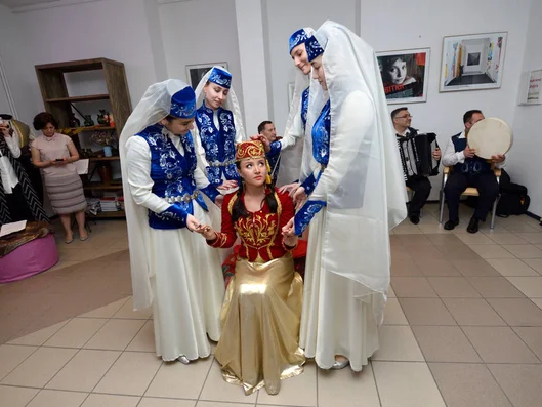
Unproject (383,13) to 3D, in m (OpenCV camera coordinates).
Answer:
(1.42, -2.38, 4.00)

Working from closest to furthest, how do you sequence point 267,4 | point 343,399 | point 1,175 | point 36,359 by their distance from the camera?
point 343,399 → point 36,359 → point 1,175 → point 267,4

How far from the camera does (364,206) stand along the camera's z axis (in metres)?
1.38

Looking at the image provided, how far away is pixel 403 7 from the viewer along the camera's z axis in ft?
13.0

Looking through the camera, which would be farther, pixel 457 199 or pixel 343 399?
pixel 457 199

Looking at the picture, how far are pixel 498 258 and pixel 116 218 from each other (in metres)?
4.84

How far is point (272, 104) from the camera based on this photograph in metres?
4.50

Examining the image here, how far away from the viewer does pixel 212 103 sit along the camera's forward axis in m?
2.26

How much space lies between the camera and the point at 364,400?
1597 millimetres

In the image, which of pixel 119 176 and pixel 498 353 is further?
pixel 119 176

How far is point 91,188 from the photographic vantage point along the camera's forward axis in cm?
463

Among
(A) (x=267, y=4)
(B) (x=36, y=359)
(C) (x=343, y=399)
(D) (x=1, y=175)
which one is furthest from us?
(A) (x=267, y=4)

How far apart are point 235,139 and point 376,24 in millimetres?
2832

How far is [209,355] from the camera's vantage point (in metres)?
1.95

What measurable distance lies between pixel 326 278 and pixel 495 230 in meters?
3.06

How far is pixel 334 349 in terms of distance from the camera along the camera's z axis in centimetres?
171

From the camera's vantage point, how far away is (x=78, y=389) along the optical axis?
1.82m

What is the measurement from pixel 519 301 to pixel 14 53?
20.8 feet

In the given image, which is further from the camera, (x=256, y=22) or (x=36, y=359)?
(x=256, y=22)

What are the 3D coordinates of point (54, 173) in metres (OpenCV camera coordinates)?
(-2.56, -0.35, 3.86)

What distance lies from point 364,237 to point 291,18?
154 inches

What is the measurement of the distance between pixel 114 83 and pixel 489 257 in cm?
476

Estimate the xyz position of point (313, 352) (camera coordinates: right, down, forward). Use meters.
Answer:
(0.23, 0.82, 1.76)
